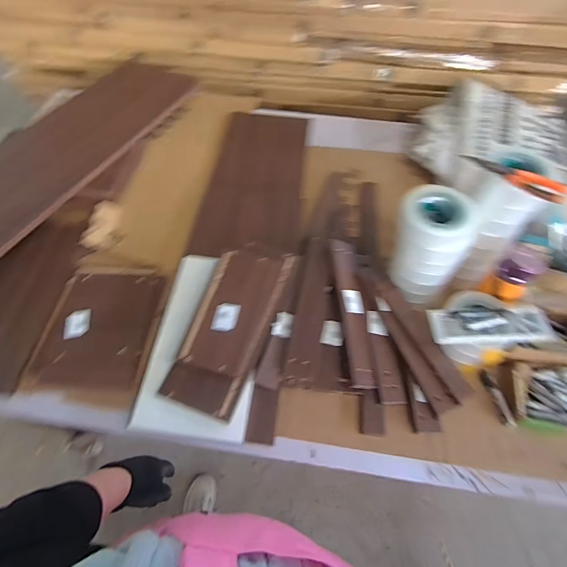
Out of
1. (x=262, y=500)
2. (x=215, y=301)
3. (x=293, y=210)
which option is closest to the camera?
(x=215, y=301)

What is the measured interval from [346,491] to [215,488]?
0.443 m

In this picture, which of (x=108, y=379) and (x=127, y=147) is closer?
(x=108, y=379)

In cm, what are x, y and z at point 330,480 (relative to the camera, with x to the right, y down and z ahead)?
(16.0, 67.7, 125.8)

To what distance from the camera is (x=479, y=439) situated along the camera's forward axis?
2.580 ft

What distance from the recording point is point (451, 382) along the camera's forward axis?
0.806 meters

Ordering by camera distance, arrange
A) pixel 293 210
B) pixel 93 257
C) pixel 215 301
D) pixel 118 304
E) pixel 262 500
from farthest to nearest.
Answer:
pixel 262 500 → pixel 293 210 → pixel 93 257 → pixel 118 304 → pixel 215 301

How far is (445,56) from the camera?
1373mm

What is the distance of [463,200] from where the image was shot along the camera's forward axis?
735mm

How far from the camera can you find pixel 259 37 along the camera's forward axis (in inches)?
56.81

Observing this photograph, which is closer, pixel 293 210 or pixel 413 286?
pixel 413 286

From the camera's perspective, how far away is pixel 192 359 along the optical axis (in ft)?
2.459

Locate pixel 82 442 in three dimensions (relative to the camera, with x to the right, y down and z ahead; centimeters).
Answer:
(-61.6, 48.9, 112.4)

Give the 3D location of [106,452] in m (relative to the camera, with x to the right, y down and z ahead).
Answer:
(-0.615, 0.586, 1.270)

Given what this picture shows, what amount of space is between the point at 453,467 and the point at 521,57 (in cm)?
135.2

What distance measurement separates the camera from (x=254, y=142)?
3.992 ft

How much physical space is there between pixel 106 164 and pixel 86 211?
0.194 metres

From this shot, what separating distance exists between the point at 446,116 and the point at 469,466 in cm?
110.9

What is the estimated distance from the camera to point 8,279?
3.040ft

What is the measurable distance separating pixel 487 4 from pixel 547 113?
0.423 meters

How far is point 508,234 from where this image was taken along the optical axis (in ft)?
2.667

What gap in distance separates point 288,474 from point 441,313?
83.0 cm

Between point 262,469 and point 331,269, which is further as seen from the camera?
point 262,469
